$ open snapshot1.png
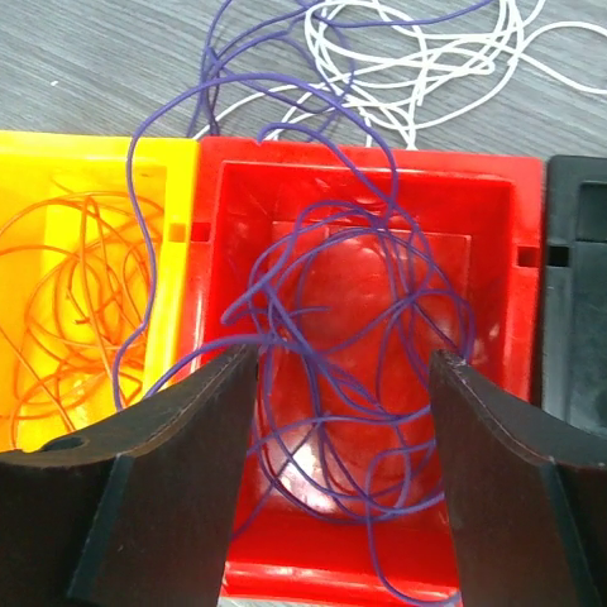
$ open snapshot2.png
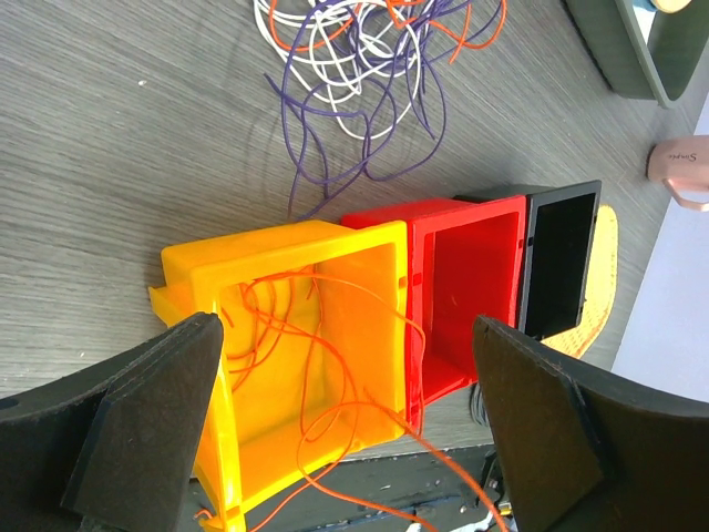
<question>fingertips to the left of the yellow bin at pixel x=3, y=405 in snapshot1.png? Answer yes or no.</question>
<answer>No</answer>
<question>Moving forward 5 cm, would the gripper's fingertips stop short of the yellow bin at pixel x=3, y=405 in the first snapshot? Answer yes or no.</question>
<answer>No</answer>
